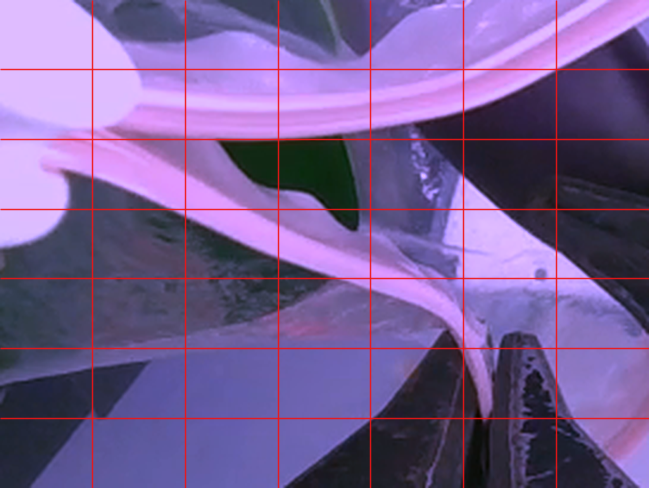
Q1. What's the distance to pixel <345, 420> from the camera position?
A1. ~742 mm.

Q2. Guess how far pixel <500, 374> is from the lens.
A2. ~120 mm.

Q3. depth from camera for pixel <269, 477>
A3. ~667 mm.

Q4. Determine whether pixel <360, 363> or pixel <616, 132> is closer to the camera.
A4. Pixel <616, 132>.

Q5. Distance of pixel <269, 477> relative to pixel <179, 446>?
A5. ~109 mm.

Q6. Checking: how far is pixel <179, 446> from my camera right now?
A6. ~574 mm.

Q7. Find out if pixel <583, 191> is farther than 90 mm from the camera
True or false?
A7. True.

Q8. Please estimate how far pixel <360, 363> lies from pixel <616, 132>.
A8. ~568 mm.

